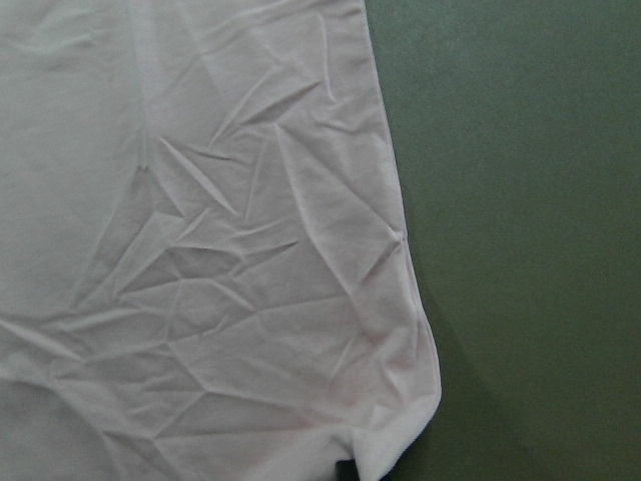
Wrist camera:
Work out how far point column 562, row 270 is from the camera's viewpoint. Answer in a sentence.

It's about 18.9 centimetres away.

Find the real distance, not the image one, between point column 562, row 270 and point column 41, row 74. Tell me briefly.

Estimated: 25.6 centimetres.

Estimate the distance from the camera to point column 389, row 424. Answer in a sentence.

It's 18.7 centimetres away.

